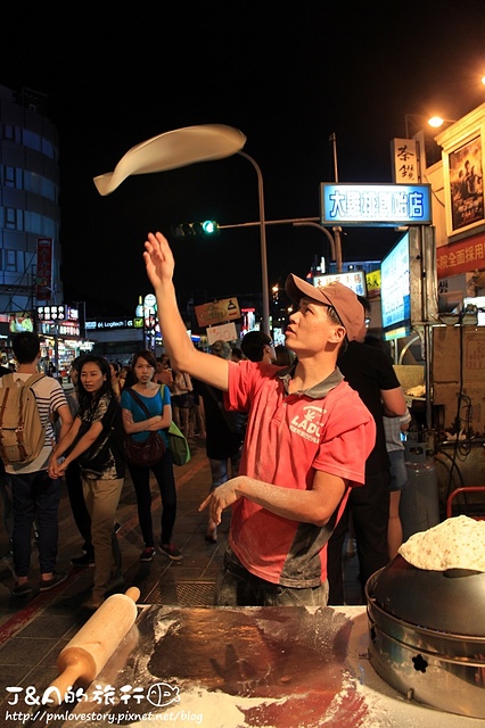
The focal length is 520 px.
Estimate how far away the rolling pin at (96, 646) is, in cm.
147.2
